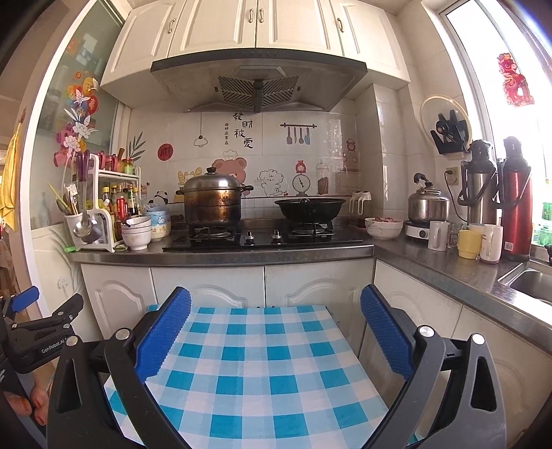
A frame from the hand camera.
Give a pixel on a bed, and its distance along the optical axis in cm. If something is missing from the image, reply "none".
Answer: none
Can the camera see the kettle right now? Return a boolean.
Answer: true
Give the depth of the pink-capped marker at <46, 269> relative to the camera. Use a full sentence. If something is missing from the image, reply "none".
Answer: none
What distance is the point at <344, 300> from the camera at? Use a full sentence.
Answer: The point at <344, 300> appears at a camera distance of 74.2 cm.
